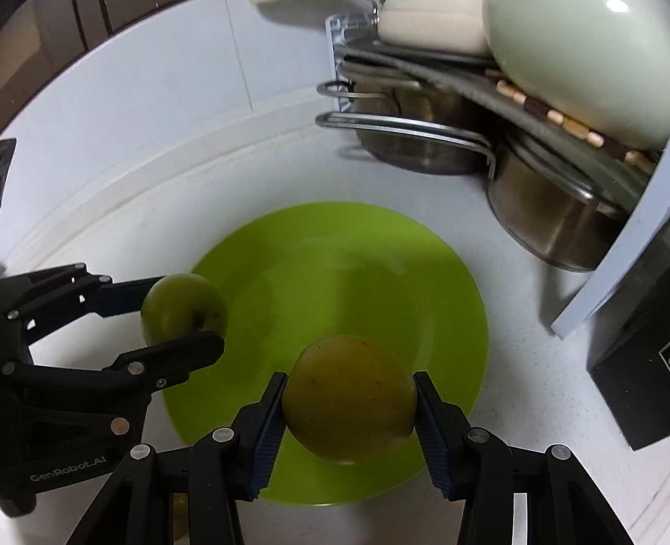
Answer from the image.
Question: What's the z-distance of the spot at pixel [327, 357] from the camera? A rough figure will do.
Answer: It's 4 inches away.

Question: What depth does the camera see the spot at pixel [282, 312] at? A rough figure will do.
Answer: I'd say 8 inches.

Question: Estimate the distance from the camera to the spot at pixel [303, 156]. A rough figure will do.
Answer: About 14 inches from the camera.

Question: How far from the camera would you say the spot at pixel [297, 213] is? A rough figure will do.
Answer: I'd say 10 inches.

Question: What distance separates the spot at pixel [302, 58] from the camera? A rough figure will do.
Answer: Around 13 inches.

Question: Let me know the depth of the spot at pixel [479, 200]. A rough figure will do.
Answer: 10 inches from the camera.

